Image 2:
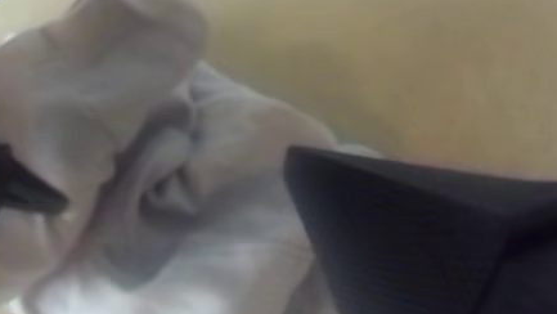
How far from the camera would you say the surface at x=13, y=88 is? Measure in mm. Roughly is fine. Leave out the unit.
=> 118
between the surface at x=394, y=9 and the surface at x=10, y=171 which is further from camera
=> surface at x=394, y=9
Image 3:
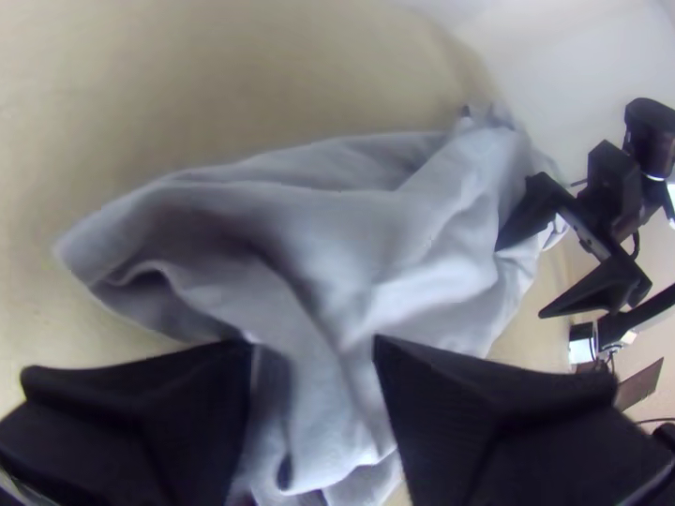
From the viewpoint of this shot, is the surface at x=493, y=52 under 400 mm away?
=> No
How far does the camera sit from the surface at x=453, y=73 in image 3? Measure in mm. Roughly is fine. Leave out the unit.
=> 396
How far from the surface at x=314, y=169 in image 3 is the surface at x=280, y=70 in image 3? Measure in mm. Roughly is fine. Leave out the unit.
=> 68
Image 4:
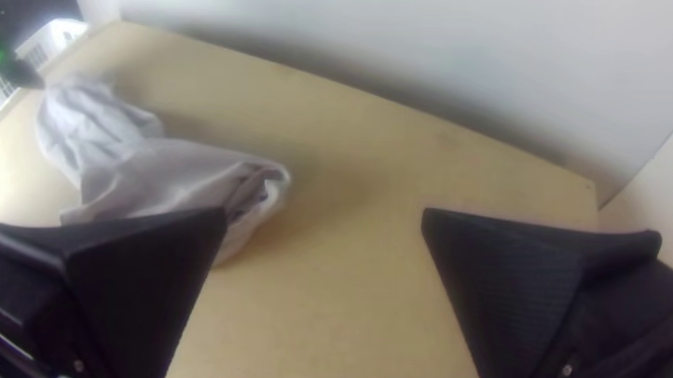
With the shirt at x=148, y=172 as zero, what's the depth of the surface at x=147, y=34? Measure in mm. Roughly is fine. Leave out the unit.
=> 281
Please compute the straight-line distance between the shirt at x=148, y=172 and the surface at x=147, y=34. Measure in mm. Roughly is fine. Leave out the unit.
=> 499
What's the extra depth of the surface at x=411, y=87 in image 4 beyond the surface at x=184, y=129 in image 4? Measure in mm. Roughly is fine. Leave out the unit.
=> 258
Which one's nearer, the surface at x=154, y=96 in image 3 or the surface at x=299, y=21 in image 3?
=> surface at x=154, y=96 in image 3
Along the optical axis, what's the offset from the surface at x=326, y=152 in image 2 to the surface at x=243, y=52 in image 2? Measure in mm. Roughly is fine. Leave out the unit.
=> 198
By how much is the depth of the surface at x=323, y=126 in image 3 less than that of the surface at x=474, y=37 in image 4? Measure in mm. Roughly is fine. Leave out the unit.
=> 367
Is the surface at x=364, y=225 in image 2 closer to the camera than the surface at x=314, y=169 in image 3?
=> Yes
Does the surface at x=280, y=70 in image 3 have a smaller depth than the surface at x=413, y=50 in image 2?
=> Yes
